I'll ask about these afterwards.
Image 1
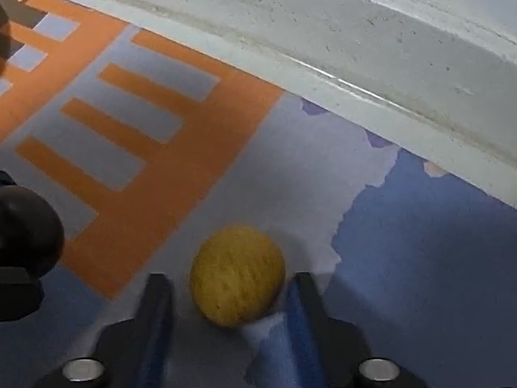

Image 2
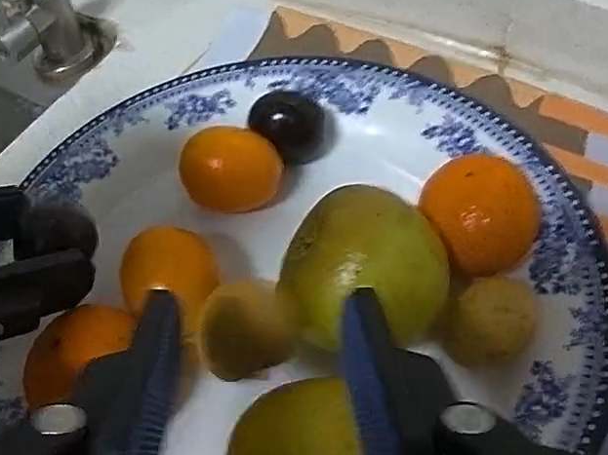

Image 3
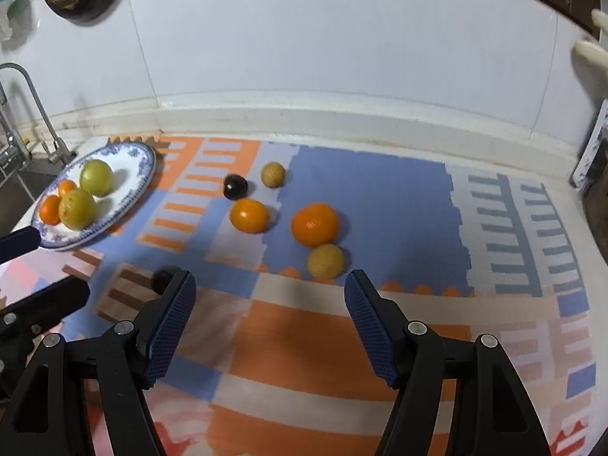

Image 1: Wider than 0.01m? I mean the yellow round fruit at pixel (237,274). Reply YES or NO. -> YES.
